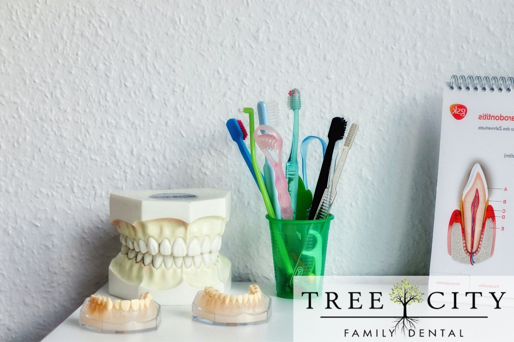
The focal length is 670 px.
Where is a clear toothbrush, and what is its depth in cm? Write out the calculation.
Pixel: (294, 148)
Endpoints: (293, 212), (294, 88)
Size in the image = √((294 − 293)² + (212 − 88)²) = 124 px
Physical size ≈ 11.6 cm
Distance from the camera = focal length × physical size / size in the image = 670 × 11.6 / 124 = 62.7 cm
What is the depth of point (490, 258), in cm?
64.2
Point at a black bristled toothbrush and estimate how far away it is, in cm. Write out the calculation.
Pixel: (327, 161)
Endpoints: (311, 219), (340, 117)
Size in the image = √((340 − 311)² + (219 − 117)²) = 106 px
Physical size ≈ 9.6 cm
Distance from the camera = focal length × physical size / size in the image = 670 × 9.6 / 106 = 60.7 cm
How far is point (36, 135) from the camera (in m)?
0.670
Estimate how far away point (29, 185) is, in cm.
67.3
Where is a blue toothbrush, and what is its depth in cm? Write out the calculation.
Pixel: (267, 165)
Endpoints: (263, 101), (278, 219)
Size in the image = √((278 − 263)² + (219 − 101)²) = 119 px
Physical size ≈ 11.0 cm
Distance from the camera = focal length × physical size / size in the image = 670 × 11.0 / 119 = 61.9 cm
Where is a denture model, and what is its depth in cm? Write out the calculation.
Pixel: (169, 243)
Endpoints: (109, 280), (229, 207)
Size in the image = √((229 − 109)² + (280 − 207)²) = 140 px
Physical size ≈ 12.6 cm
Distance from the camera = focal length × physical size / size in the image = 670 × 12.6 / 140 = 60.3 cm
